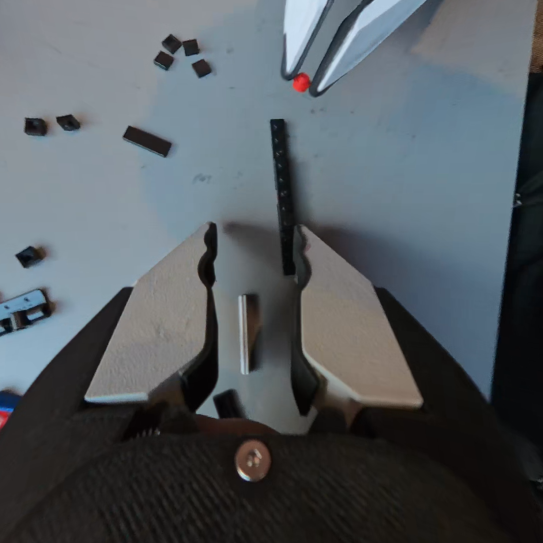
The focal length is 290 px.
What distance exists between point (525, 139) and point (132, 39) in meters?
0.270

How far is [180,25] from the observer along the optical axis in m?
0.159

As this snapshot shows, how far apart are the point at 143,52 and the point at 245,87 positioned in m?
0.060

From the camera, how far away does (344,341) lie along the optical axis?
0.078 m

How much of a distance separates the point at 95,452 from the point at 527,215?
0.269 metres

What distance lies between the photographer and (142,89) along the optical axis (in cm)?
15.3

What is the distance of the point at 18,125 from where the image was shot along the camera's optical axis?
0.141 meters

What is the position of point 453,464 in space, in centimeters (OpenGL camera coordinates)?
(3.2, -3.4, -5.7)

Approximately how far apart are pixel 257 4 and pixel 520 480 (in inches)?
9.17

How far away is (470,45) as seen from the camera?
18.9 cm

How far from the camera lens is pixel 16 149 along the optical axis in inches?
5.54

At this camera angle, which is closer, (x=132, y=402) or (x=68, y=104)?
(x=132, y=402)

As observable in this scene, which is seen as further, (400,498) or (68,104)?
(68,104)

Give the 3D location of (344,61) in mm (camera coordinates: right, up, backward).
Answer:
(28, 82, -111)

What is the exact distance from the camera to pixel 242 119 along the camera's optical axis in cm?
16.2

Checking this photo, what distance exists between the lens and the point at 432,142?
0.181 meters

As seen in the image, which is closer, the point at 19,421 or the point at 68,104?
the point at 19,421

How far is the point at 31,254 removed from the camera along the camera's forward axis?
135 mm

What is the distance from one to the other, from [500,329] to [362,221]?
0.163m

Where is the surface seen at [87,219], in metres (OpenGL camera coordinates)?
(-0.096, 0.028, -0.145)

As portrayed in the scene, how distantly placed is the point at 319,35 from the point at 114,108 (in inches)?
5.09
